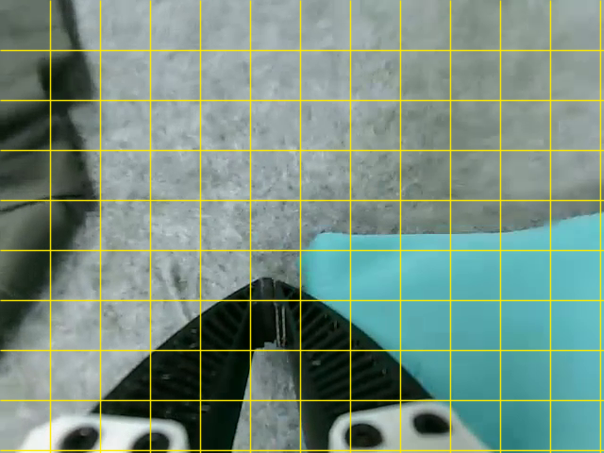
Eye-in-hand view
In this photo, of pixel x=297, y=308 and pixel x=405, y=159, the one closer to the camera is pixel x=297, y=308.
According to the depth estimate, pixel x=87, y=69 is 5.4 inches from the camera.
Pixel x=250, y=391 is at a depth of 5.2 inches.
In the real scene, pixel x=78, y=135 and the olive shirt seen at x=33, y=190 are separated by 0.9 inches, point to point.
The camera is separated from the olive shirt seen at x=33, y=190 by 4.9 inches.
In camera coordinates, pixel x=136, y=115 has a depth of 5.4 inches.
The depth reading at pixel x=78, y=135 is 5.3 inches.
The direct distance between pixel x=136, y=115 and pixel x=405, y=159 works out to 3.4 inches.
